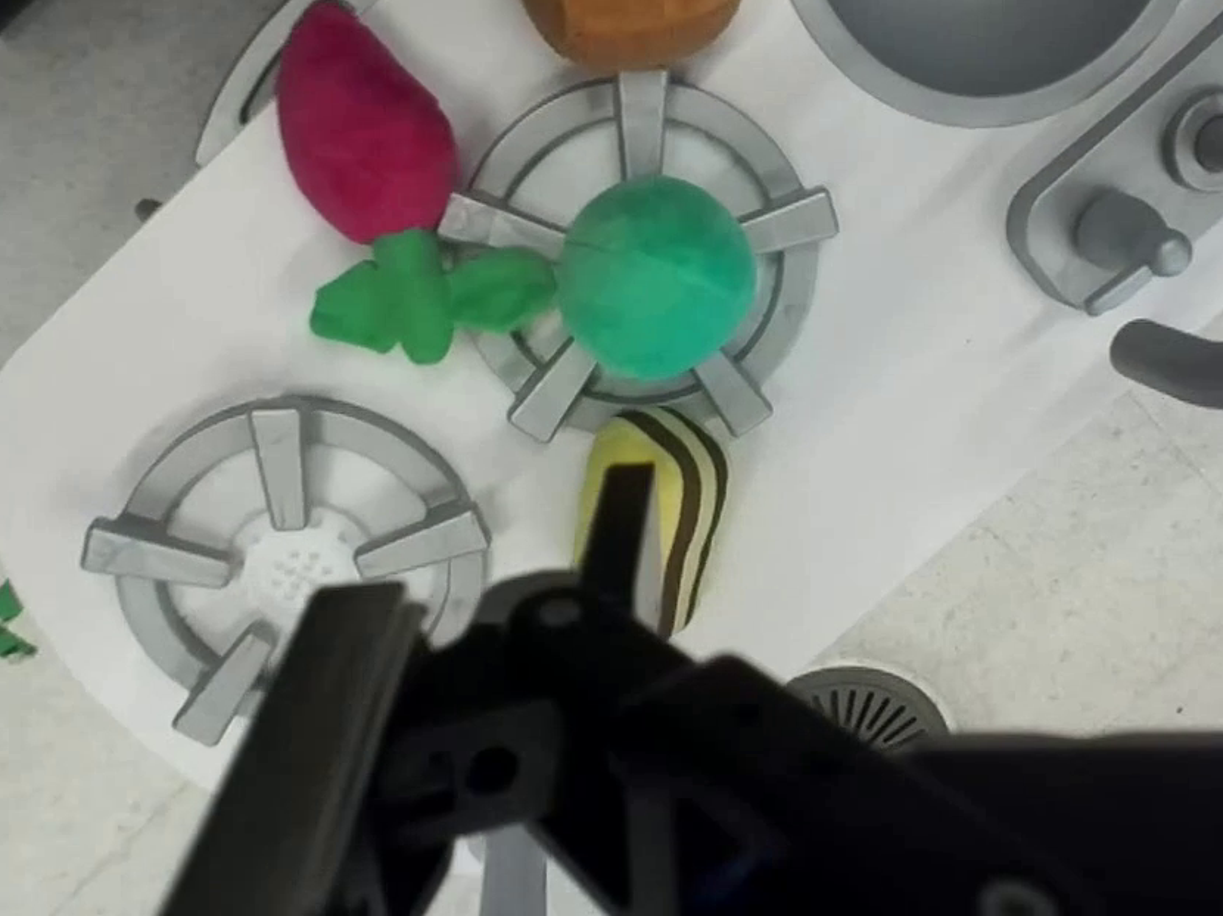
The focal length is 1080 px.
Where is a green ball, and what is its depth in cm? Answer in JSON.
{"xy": [654, 270], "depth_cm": 33.3}
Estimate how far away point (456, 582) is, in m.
0.411
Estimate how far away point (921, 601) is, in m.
1.015
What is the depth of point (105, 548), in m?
0.380
